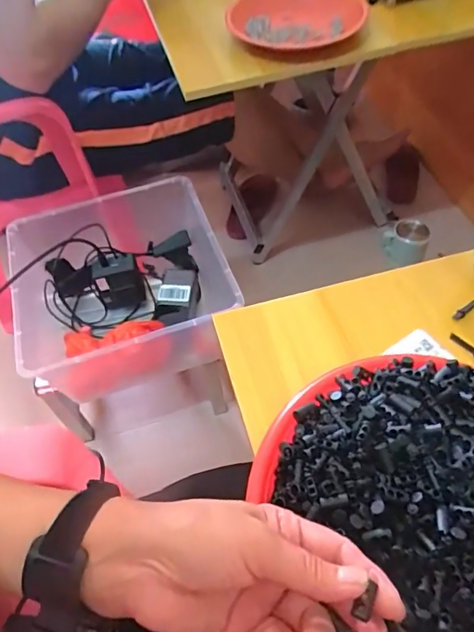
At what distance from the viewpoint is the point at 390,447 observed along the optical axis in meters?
0.316

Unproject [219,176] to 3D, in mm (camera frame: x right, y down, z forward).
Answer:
(-48, -392, 1331)

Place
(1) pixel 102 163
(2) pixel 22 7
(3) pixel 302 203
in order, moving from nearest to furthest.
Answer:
(2) pixel 22 7, (1) pixel 102 163, (3) pixel 302 203

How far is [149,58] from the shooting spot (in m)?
1.022

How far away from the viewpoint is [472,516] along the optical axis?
0.288 m

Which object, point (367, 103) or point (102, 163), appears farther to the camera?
point (367, 103)

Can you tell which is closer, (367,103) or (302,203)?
(302,203)

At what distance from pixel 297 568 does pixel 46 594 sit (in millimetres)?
130

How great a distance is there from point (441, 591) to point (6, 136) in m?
0.782

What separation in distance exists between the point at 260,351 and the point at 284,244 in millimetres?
863

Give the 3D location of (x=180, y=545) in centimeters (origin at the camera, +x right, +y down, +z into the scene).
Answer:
(-2.7, 11.2, 23.3)

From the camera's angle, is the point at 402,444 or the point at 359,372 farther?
the point at 359,372

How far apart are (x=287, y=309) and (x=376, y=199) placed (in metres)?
0.923

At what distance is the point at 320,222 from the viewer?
4.254 feet

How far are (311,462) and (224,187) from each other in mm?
1119

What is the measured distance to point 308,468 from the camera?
320mm

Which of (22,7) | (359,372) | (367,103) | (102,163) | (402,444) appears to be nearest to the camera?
(402,444)

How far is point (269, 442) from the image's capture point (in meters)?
0.341

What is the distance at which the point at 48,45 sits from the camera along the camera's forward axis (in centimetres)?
64.8

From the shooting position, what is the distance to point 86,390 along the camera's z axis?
2.260 ft

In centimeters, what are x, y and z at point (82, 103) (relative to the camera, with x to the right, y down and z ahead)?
(-26.9, -36.9, 82.8)

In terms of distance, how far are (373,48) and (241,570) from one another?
0.689 meters

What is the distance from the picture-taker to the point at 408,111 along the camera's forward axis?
54.17 inches
